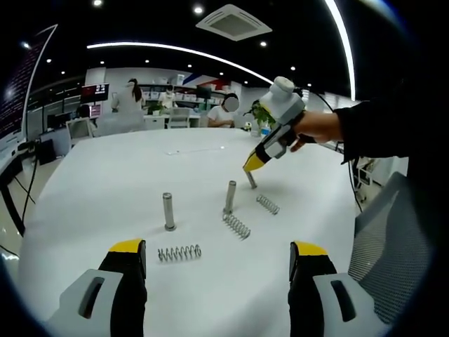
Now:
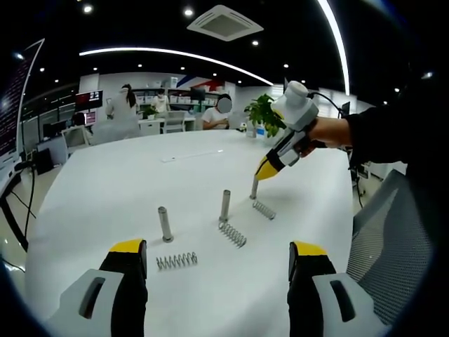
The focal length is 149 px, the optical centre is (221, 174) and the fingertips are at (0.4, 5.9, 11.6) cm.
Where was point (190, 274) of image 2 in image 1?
[192, 268]
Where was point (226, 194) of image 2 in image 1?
[231, 185]
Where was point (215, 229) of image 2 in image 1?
[219, 220]
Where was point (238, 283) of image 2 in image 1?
[241, 277]
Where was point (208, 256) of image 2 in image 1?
[210, 249]
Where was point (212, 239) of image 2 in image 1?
[216, 230]
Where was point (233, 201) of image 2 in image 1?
[238, 192]
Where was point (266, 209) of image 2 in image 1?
[270, 204]
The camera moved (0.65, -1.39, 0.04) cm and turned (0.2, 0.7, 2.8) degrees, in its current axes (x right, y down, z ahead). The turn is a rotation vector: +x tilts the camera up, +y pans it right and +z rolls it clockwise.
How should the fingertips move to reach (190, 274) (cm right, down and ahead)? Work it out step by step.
Match in image 1: (192, 268)
Lens distortion: too large to triangulate
Depth by eye ≈ 15.0 cm
Right of the camera ≈ -3.8 cm
Down from the camera ≈ 12.3 cm
From the fingertips = (right, down, depth) - fingertips = (-3.8, 12.3, 15.0) - (0.4, 5.9, 11.6) = (-4.2, 6.4, 3.4) cm
If I closed now, would that point be between the fingertips? no
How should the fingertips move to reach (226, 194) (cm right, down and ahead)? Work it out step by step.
Match in image 1: (231, 185)
Lens distortion: small
Corrected for the turn = (231, 185) rotated by (-0.2, -0.7, -2.8) degrees = (230, 185)
Parallax in y = 185 - 194 = -9 px, too small to triangulate
Depth by eye ≈ 22.8 cm
Right of the camera = (x - centre x) * depth / focal length = (226 - 221) * 22.8 / 149 = 0.8 cm
Down from the camera = (y - centre y) * depth / focal length = (194 - 174) * 22.8 / 149 = 3.1 cm
From the fingertips = (right, down, depth) - fingertips = (0.8, 3.1, 22.8) - (0.4, 5.9, 11.6) = (0.4, -2.8, 11.2) cm
If I closed now, would that point be between the fingertips? no
